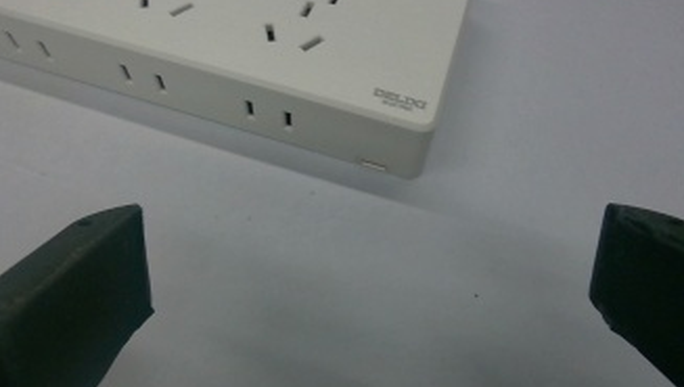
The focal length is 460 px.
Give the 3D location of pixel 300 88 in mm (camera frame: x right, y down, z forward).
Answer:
(-12, -30, 129)

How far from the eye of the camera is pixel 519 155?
152 mm

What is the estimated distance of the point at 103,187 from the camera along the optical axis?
137 mm

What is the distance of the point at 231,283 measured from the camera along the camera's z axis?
0.409 ft

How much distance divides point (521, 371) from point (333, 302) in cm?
5.1

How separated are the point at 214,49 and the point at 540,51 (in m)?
0.124

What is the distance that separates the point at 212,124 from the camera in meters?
0.151

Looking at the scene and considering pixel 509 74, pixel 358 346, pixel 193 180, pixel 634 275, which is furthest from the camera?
pixel 509 74

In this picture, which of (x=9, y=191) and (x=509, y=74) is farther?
(x=509, y=74)

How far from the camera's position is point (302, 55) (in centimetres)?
13.6

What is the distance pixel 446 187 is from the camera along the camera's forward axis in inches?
5.69

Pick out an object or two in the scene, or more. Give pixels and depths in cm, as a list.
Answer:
- strip (197, 34): 13.8 cm

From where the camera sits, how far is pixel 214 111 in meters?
0.146

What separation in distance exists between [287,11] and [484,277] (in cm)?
10.1

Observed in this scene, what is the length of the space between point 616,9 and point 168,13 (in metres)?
0.179

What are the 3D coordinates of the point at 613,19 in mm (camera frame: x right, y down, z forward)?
(112, -72, 190)

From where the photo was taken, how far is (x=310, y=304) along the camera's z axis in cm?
12.3

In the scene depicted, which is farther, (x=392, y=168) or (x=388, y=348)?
(x=392, y=168)
